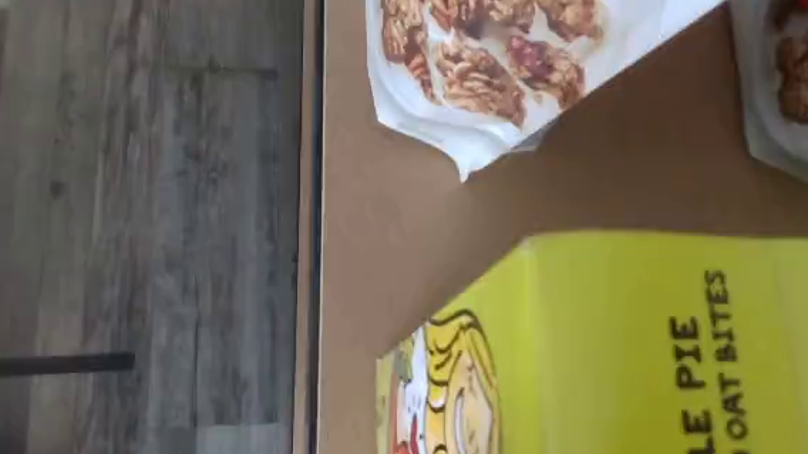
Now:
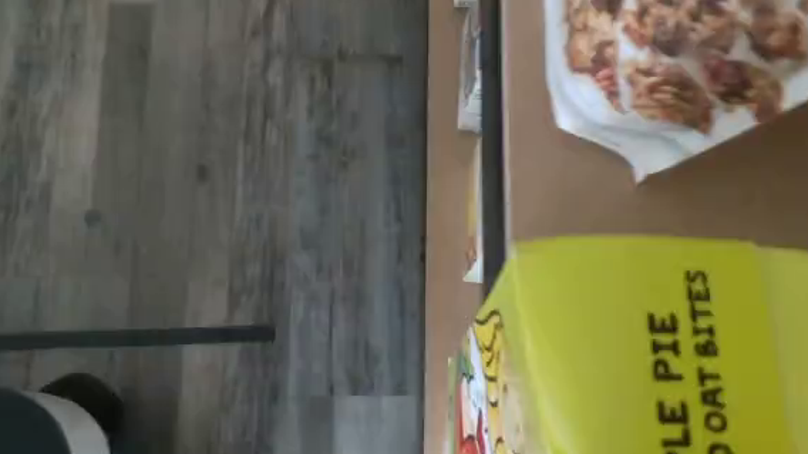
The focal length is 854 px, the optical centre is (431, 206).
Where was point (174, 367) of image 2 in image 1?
[21, 400]
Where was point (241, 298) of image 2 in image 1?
[96, 324]
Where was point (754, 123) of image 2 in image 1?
[560, 110]
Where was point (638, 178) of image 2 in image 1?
[462, 176]
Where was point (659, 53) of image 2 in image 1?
[464, 36]
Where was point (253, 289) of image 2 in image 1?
[111, 314]
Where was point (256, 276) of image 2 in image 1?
[115, 300]
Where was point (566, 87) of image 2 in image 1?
[384, 78]
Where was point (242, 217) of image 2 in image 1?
[100, 236]
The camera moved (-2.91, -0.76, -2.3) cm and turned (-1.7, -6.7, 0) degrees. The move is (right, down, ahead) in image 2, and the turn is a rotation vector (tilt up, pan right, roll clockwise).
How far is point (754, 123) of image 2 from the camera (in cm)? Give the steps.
In image 1: (560, 110)
Lens distortion: small
Without the rotation = (560, 110) rotated by (1.7, 6.7, 0) degrees = (665, 81)
Shift in x = 665 - 754 = -89 px
Pixels from centre = 665 - 431 = 234 px
Depth = (focal length * move right - pixels from centre * move ahead) / shift = (854 * (-2.91) - 234 * (-2.3)) / (-89) = (-2485.14 - (-538.2)) / (-89) = -1946.94 / (-89) = 21.9 cm
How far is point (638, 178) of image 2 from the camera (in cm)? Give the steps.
In image 1: (462, 176)
Lens distortion: small
Without the rotation = (462, 176) rotated by (1.7, 6.7, 0) degrees = (563, 150)
Shift in x = 563 - 638 = -75 px
Pixels from centre = 563 - 431 = 132 px
Depth = (focal length * move right - pixels from centre * move ahead) / shift = (854 * (-2.91) - 132 * (-2.3)) / (-75) = (-2485.14 - (-303.6)) / (-75) = -2181.54 / (-75) = 29.1 cm
